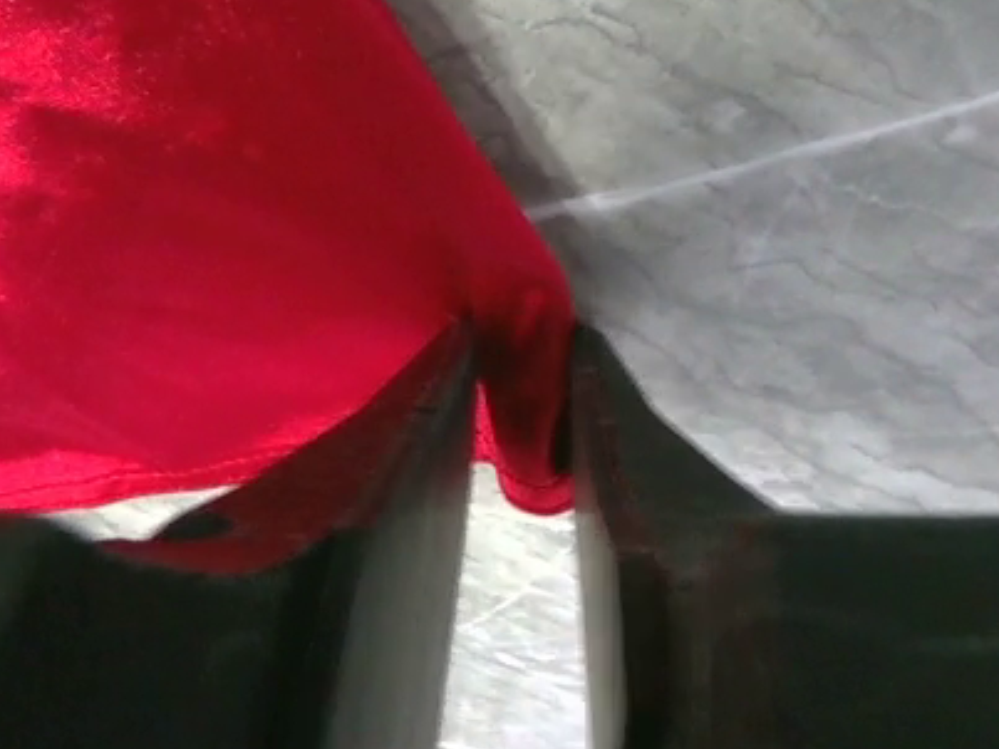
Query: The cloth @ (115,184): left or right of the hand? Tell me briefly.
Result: Left, I think.
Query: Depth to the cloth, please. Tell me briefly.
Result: Estimated at 13.6 centimeters.
